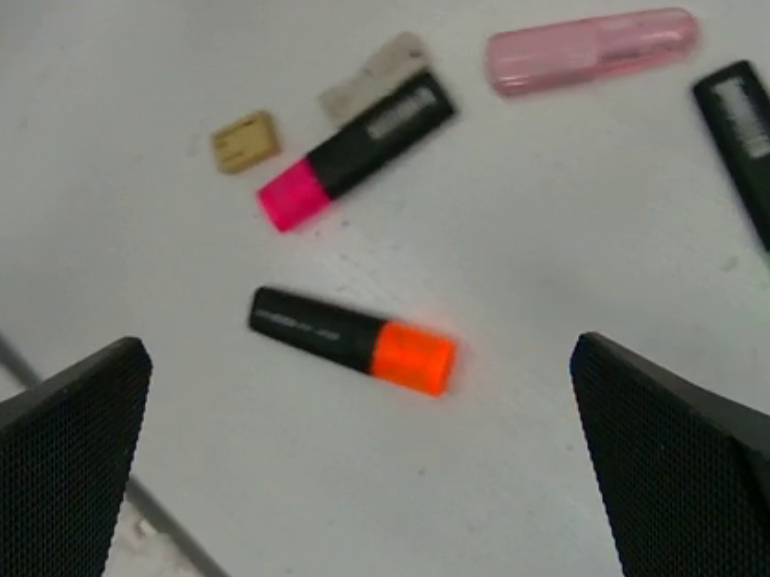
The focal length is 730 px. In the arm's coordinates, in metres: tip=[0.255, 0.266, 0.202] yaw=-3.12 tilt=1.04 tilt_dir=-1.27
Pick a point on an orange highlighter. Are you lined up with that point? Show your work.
Orange highlighter: at (352, 338)
Going straight down, the gripper lands at: (547, 328)
Offset right in the image ≈ -0.085 m
Offset up in the image ≈ -0.004 m
Image right, in the arm's axes = (cos(yaw), sin(yaw)) = (cos(-3.12), sin(-3.12)) = (-1.000, -0.022)
Image up, in the arm's axes = (-sin(yaw), cos(yaw)) = (0.022, -1.000)
Move = offset right × image right + offset up × image up = -0.085 × (-1.000, -0.022) + (-0.004) × (0.022, -1.000) = (0.085, 0.006) m
Target = tip + move = (0.255, 0.266) + (0.085, 0.006) = (0.340, 0.272) m
Distance to move = √(0.085² + 0.006²) = 0.085 m
Lined up (within 0.02 m)? 0.085 ≥ 0.02, so no
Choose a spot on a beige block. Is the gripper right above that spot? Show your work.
Beige block: at (371, 76)
Going straight down, the gripper lands at: (547, 328)
Offset right in the image ≈ -0.075 m
Offset up in the image ≈ 0.118 m
Image right, in the arm's axes = (cos(yaw), sin(yaw)) = (cos(-3.12), sin(-3.12)) = (-1.000, -0.022)
Image up, in the arm's axes = (-sin(yaw), cos(yaw)) = (0.022, -1.000)
Move = offset right × image right + offset up × image up = -0.075 × (-1.000, -0.022) + 0.118 × (0.022, -1.000) = (0.078, -0.116) m
Target = tip + move = (0.255, 0.266) + (0.078, -0.116) = (0.333, 0.150) m
Distance to move = √(0.078² + (-0.116)²) = 0.140 m
Lined up (within 0.02 m)? 0.140 ≥ 0.02, so no
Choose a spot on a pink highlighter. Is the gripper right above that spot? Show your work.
Pink highlighter: at (356, 150)
Going straight down, the gripper lands at: (547, 328)
Offset right in the image ≈ -0.082 m
Offset up in the image ≈ 0.083 m
Image right, in the arm's axes = (cos(yaw), sin(yaw)) = (cos(-3.12), sin(-3.12)) = (-1.000, -0.022)
Image up, in the arm's axes = (-sin(yaw), cos(yaw)) = (0.022, -1.000)
Move = offset right × image right + offset up × image up = -0.082 × (-1.000, -0.022) + 0.083 × (0.022, -1.000) = (0.084, -0.081) m
Target = tip + move = (0.255, 0.266) + (0.084, -0.081) = (0.339, 0.185) m
Distance to move = √(0.084² + (-0.081)²) = 0.117 m
Lined up (within 0.02 m)? 0.117 ≥ 0.02, so no
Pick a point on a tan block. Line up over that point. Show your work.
Tan block: at (245, 141)
Going straight down, the gripper lands at: (547, 328)
Offset right in the image ≈ -0.145 m
Offset up in the image ≈ 0.094 m
Image right, in the arm's axes = (cos(yaw), sin(yaw)) = (cos(-3.12), sin(-3.12)) = (-1.000, -0.022)
Image up, in the arm's axes = (-sin(yaw), cos(yaw)) = (0.022, -1.000)
Move = offset right × image right + offset up × image up = -0.145 × (-1.000, -0.022) + 0.094 × (0.022, -1.000) = (0.147, -0.091) m
Target = tip + move = (0.255, 0.266) + (0.147, -0.091) = (0.402, 0.175) m
Distance to move = √(0.147² + (-0.091)²) = 0.173 m
Lined up to begin with (within 0.02 m)? 0.173 ≥ 0.02, so no
